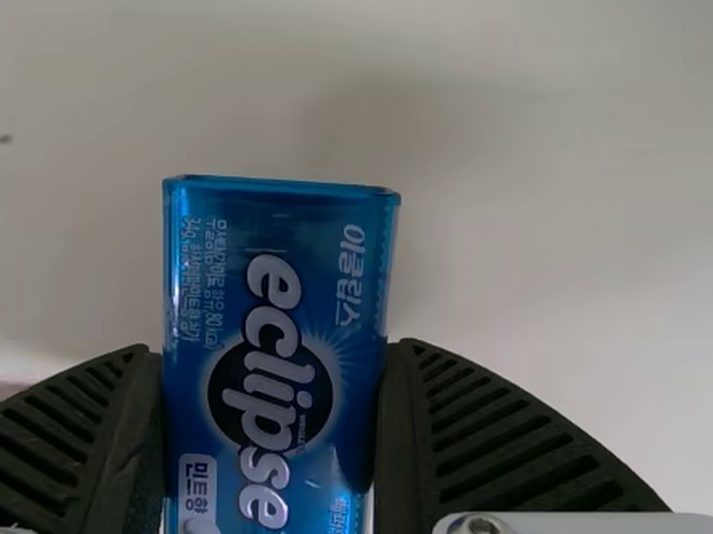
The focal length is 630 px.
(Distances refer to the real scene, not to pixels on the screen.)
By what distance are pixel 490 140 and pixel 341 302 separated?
0.066 metres

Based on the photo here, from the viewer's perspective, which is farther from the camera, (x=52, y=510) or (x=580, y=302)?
(x=580, y=302)

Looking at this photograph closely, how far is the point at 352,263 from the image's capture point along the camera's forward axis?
0.349 ft

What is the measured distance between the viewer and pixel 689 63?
160 millimetres

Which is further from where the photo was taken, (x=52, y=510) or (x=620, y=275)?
(x=620, y=275)

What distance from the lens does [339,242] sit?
105 mm

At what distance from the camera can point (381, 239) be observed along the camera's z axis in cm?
10.7

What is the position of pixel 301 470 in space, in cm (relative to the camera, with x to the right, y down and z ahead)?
(-1.0, 3.6, 11.0)

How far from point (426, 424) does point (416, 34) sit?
0.091 metres

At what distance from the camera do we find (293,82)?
0.141m

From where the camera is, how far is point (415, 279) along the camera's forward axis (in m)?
0.151

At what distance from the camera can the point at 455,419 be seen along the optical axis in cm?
10.0

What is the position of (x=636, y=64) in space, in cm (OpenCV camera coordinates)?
(6.7, -4.8, 15.7)

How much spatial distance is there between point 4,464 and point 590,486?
79 mm

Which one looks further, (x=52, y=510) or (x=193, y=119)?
(x=193, y=119)

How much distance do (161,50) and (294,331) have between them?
7.2cm

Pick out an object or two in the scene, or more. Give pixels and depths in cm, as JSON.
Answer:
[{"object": "blue box", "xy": [275, 387], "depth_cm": 10.8}]

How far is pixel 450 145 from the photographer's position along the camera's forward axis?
15.0 centimetres
